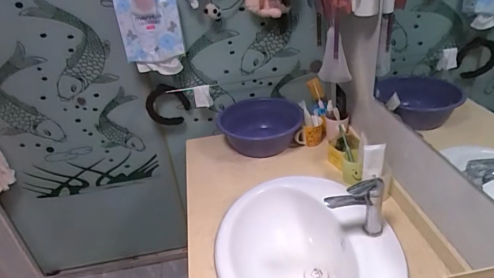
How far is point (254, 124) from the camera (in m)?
1.291
